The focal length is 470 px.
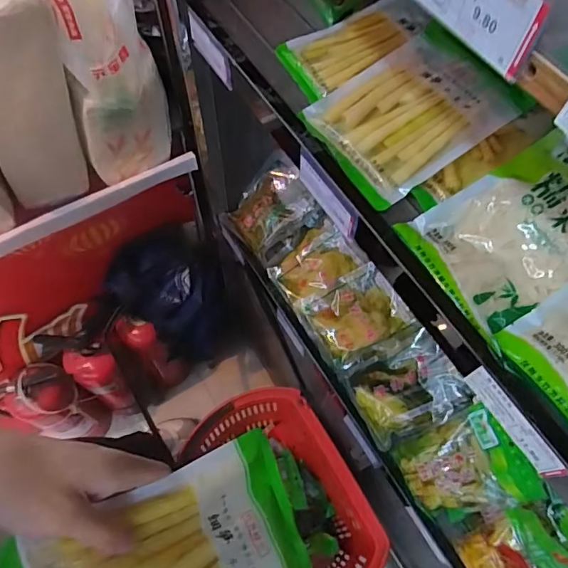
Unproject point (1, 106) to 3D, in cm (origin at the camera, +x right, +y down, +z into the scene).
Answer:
(-39.1, -24.5, 64.3)

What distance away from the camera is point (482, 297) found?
407mm

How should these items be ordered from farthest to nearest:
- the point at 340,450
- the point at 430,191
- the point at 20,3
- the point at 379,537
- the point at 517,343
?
the point at 340,450, the point at 379,537, the point at 20,3, the point at 430,191, the point at 517,343

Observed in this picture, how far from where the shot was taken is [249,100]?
0.834 meters

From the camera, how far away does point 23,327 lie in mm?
988

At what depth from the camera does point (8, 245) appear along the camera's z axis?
0.775 m

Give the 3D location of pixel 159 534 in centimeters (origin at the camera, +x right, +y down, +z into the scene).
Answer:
(-9.2, 18.4, 34.2)

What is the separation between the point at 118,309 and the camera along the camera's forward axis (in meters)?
1.037

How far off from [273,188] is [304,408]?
20.17 inches

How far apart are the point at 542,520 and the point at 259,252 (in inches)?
26.22

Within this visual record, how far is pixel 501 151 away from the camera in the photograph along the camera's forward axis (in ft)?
1.535

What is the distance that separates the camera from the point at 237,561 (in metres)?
0.357

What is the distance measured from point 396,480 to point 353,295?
33.6 centimetres

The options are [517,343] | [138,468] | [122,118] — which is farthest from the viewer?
[122,118]

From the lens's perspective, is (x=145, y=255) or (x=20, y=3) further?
(x=145, y=255)

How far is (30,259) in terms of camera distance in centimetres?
83.1

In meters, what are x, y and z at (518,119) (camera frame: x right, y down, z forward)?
(0.240, -0.168, 0.476)

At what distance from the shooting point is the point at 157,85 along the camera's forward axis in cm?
72.2

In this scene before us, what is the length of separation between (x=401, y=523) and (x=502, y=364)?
790 millimetres

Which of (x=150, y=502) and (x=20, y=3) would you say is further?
(x=20, y=3)

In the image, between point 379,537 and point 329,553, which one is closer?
point 379,537

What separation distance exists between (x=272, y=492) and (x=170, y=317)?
27.65 inches

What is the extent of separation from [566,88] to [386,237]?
8.79 inches
